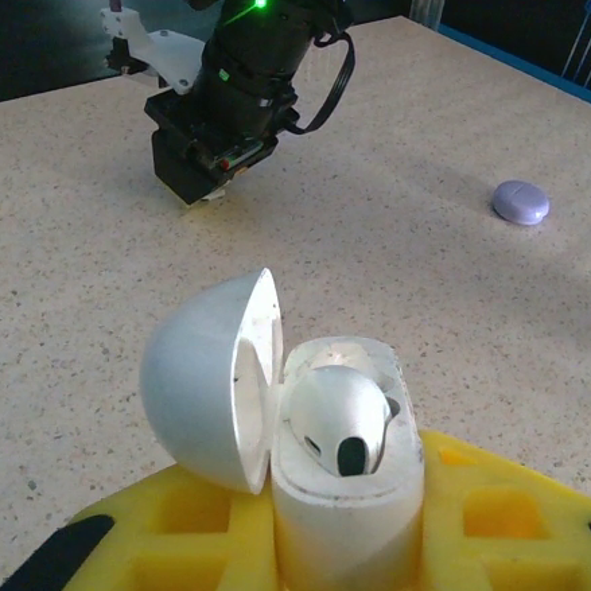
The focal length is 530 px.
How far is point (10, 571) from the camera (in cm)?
23.4
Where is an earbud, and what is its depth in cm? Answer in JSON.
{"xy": [339, 415], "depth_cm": 6.6}
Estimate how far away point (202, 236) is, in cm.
40.9
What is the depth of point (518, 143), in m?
0.575
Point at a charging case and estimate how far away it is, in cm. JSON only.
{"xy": [217, 384], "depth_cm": 6.3}
